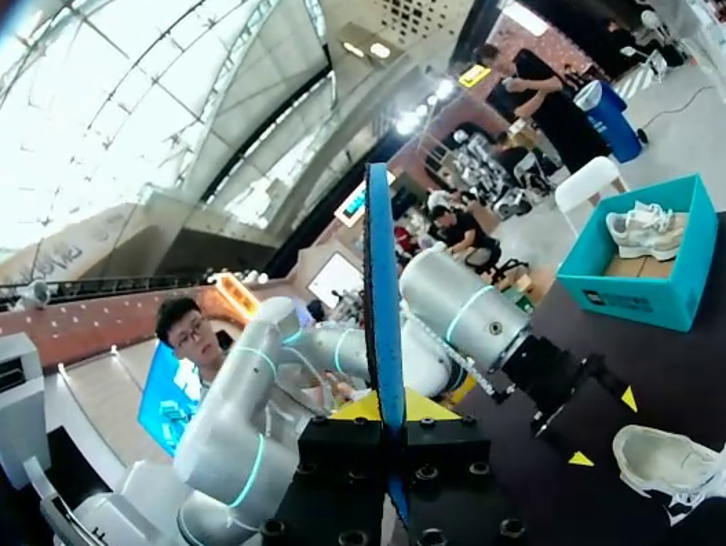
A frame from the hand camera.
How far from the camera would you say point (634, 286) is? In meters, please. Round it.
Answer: approx. 0.3 m
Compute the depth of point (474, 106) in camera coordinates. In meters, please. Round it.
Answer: approx. 5.3 m
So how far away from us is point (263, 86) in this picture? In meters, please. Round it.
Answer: approx. 4.4 m
